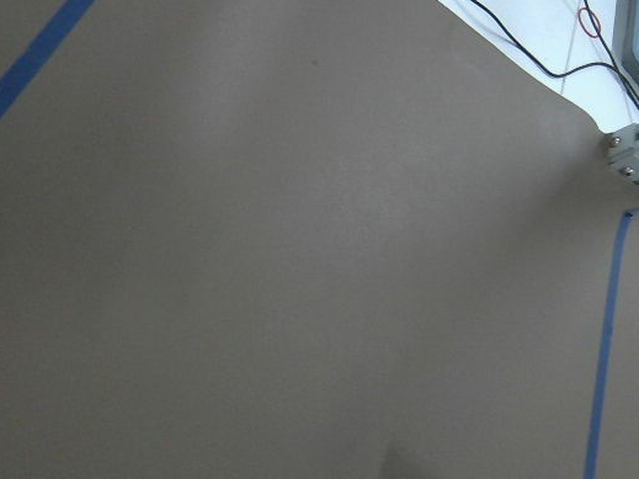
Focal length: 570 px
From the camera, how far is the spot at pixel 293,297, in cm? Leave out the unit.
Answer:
30.0
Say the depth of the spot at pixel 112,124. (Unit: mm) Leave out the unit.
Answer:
279
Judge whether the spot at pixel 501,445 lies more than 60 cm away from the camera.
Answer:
no
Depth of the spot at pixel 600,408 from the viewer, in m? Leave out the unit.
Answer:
0.386
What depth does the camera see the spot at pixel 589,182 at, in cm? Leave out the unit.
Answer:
44.4
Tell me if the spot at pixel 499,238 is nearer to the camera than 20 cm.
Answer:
no
